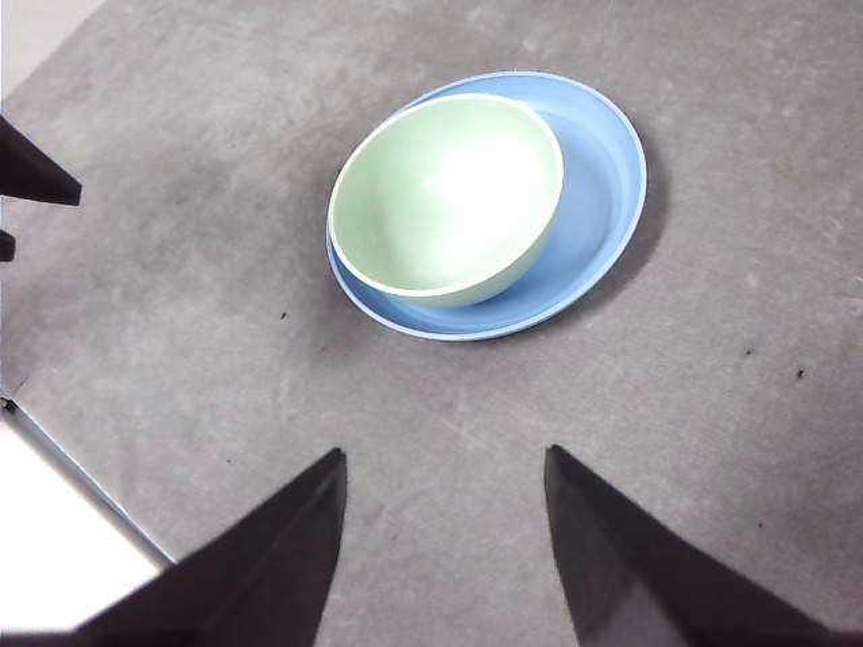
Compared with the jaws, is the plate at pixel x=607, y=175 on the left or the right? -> Right
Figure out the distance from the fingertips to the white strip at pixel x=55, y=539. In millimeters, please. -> 363 mm
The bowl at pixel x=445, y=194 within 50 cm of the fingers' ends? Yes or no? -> Yes
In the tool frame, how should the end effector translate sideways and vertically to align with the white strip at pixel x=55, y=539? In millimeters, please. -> 238 mm left; 189 mm down
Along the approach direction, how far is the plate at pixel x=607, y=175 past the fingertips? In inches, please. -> 10.9 in
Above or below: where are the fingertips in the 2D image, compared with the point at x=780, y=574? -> Above
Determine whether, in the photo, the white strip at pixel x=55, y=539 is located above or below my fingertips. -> Below
